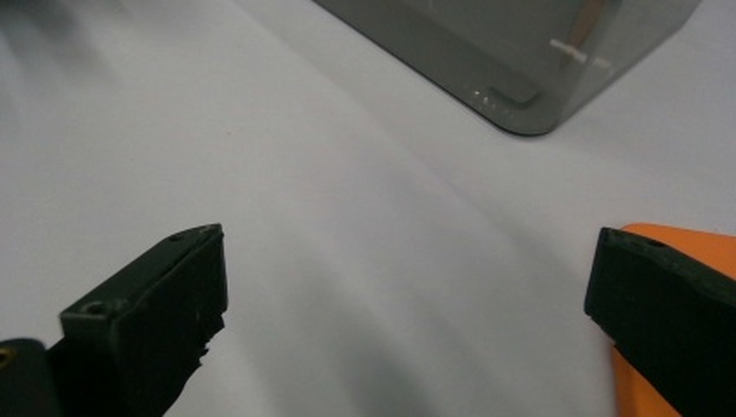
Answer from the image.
[request] I need to know which of the spot at <459, 251> and the box at <523, 59> is farther from the camera.
[reply] The box at <523, 59>.
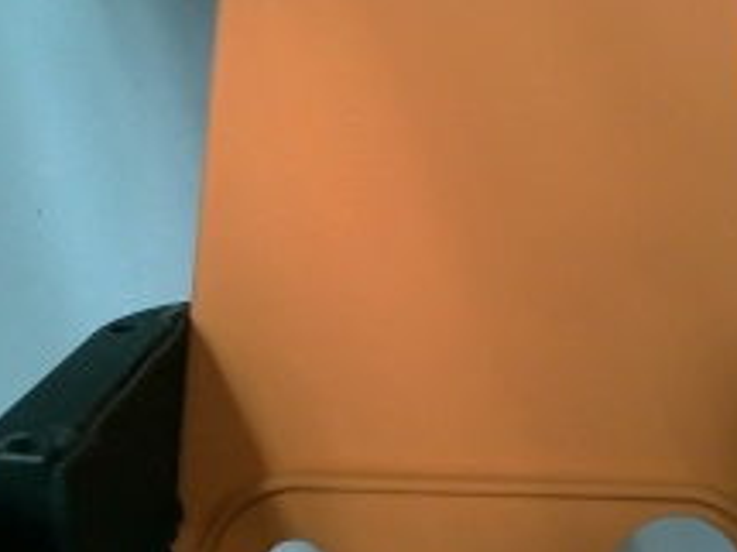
[request] I need to know which of the spot at <63, 334> and the case at <488, 138> is farther from the camera.
[reply] The spot at <63, 334>.
